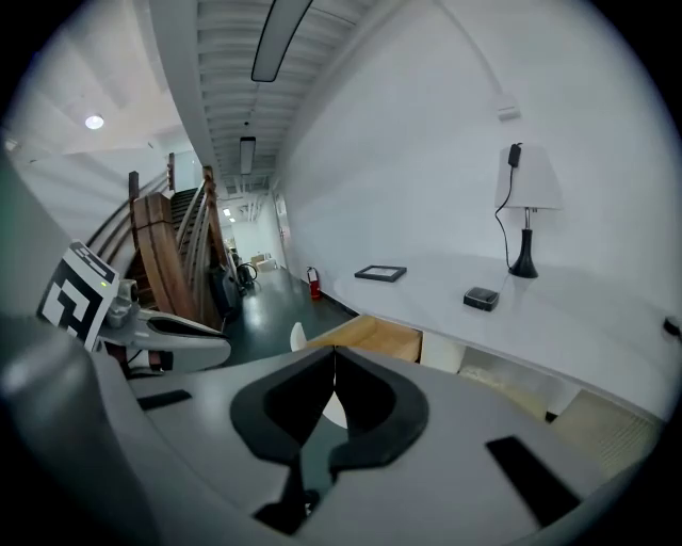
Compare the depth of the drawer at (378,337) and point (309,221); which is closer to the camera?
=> the drawer at (378,337)
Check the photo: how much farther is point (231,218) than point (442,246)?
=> ~3.37 meters
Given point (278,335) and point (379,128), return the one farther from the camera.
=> point (278,335)
